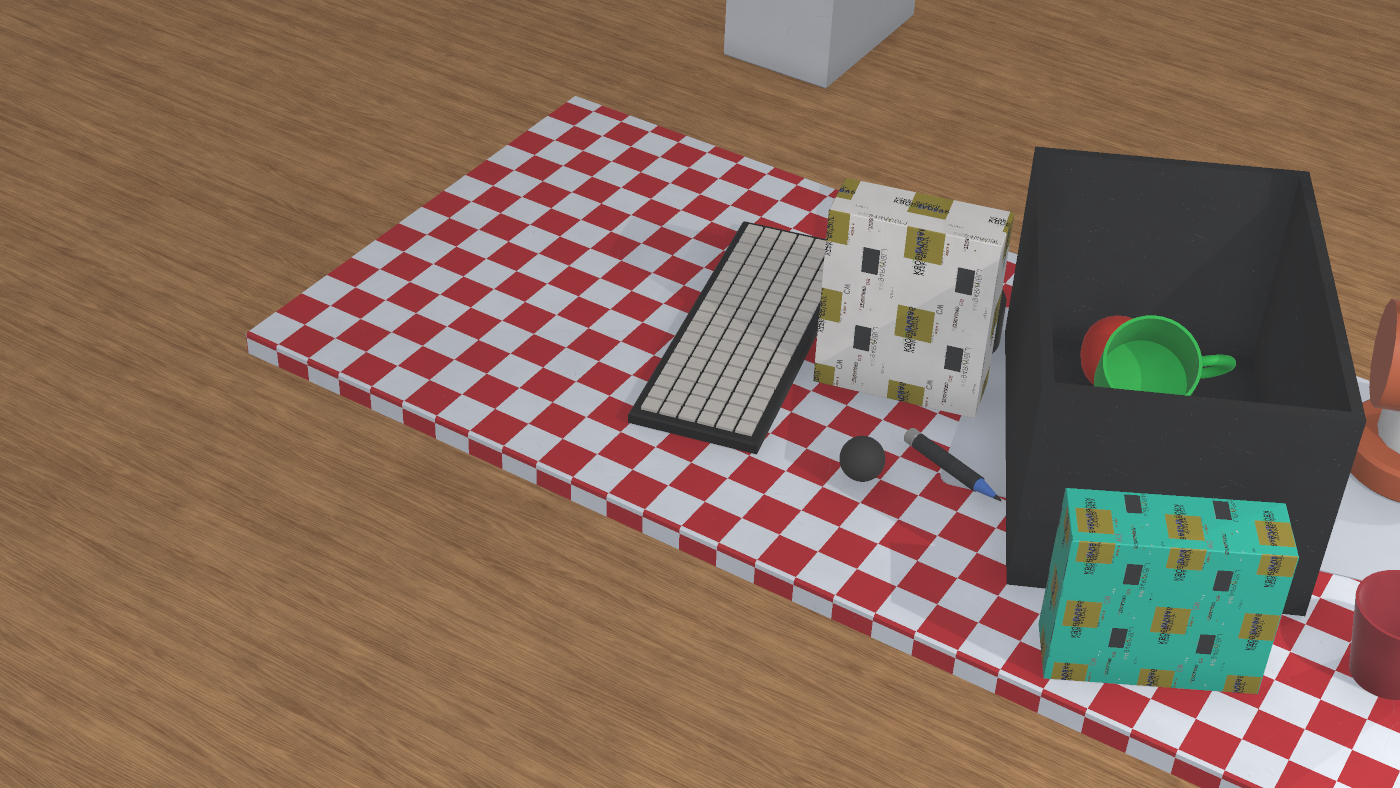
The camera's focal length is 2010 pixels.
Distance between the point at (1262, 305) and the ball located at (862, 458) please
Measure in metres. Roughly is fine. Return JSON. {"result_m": 0.5}
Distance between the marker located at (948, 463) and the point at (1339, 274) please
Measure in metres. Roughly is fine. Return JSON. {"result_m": 1.7}
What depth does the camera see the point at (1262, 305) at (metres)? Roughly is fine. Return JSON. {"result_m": 2.0}
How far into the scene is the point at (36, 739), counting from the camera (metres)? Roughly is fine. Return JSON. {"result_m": 2.4}
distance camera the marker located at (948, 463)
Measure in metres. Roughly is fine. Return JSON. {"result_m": 1.9}
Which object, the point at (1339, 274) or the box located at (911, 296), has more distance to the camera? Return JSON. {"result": "point at (1339, 274)"}
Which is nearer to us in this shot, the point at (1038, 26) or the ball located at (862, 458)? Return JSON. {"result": "ball located at (862, 458)"}
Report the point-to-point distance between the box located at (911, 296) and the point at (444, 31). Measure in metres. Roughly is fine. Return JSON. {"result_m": 2.1}
